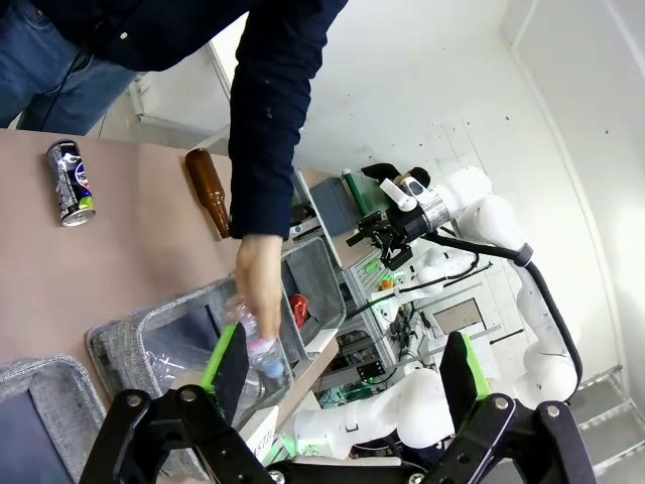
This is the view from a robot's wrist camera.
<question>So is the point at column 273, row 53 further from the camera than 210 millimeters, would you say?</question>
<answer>yes</answer>
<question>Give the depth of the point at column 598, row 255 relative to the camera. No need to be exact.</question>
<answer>1877 millimeters</answer>
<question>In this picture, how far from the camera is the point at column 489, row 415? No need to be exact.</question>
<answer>84 millimeters</answer>
